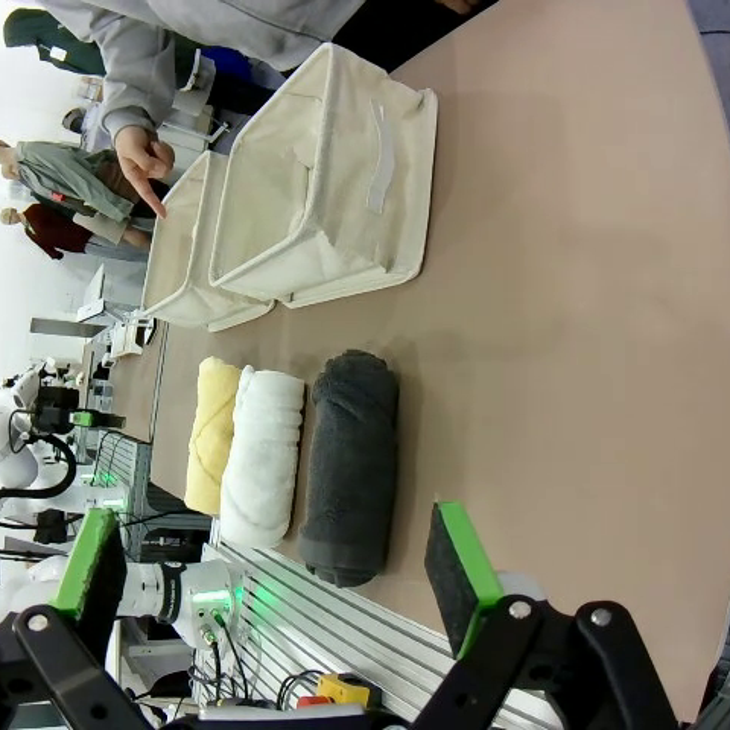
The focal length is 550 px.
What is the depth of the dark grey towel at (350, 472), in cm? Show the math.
Real size ≈ 21.5 cm
Edge pixels: (340, 586), (362, 351)
Size in pixels = √((362 − 340)² + (586 − 351)²) = 236 px
Distance = focal length × real size ÷ size in pixels = 550 × 21.5 ÷ 236 = 50.1 cm
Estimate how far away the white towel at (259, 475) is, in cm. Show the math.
Real size ≈ 20.7 cm
Edge pixels: (249, 546), (274, 372)
Size in pixels = √((274 − 249)² + (546 − 372)²) = 176 px
Distance = focal length × real size ÷ size in pixels = 550 × 20.7 ÷ 176 = 64.7 cm
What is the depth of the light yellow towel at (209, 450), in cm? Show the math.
Real size ≈ 22.0 cm
Edge pixels: (201, 511), (221, 361)
Size in pixels = √((221 − 201)² + (511 − 361)²) = 151 px
Distance = focal length × real size ÷ size in pixels = 550 × 22.0 ÷ 151 = 80.1 cm
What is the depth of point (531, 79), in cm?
40.5
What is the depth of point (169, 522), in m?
2.207
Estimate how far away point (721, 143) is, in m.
0.250
